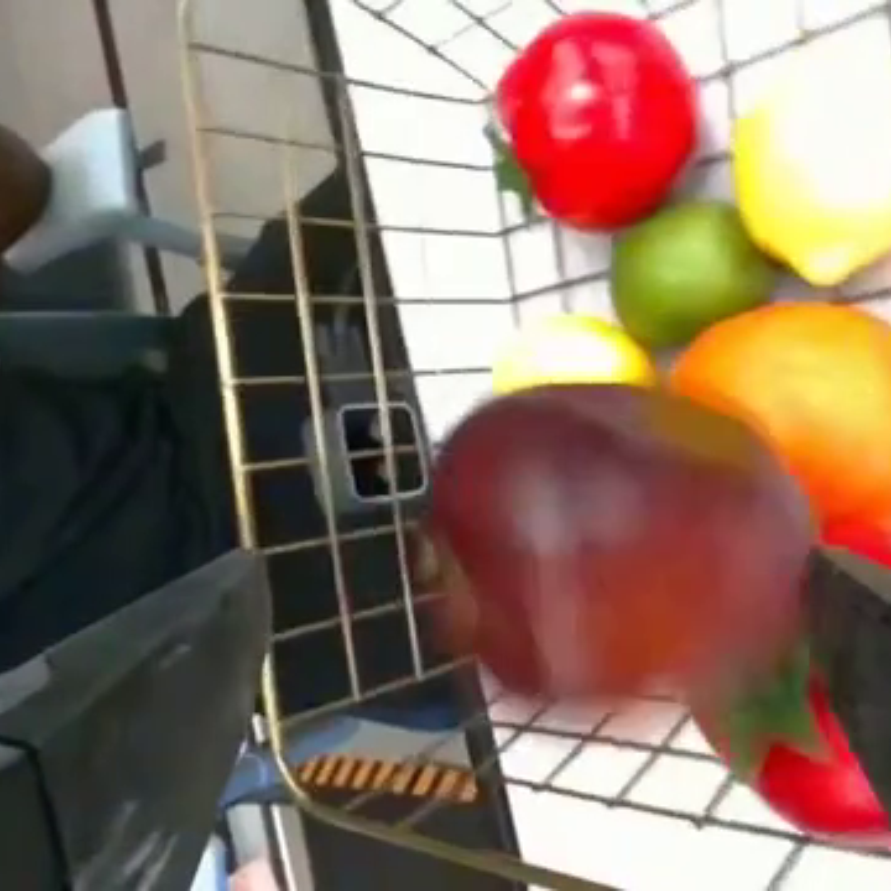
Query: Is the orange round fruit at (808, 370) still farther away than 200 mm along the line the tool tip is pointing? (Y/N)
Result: N
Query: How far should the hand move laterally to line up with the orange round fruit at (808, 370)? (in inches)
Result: right 3.0 in
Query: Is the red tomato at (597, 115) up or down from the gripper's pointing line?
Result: up
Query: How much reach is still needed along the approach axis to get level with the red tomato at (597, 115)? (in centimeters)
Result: 16.6 cm
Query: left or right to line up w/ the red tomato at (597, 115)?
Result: right
